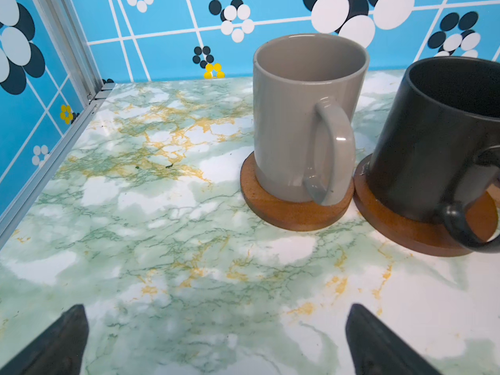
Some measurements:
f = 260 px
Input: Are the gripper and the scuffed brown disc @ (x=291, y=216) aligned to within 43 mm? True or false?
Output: False.
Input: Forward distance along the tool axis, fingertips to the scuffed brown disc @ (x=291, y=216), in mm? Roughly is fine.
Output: 132 mm.
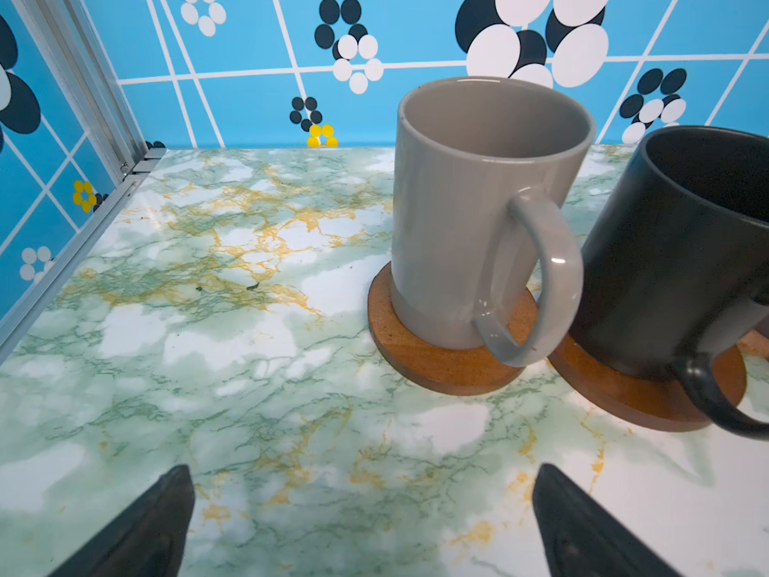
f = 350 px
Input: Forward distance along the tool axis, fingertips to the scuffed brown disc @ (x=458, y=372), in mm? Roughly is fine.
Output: 94 mm.
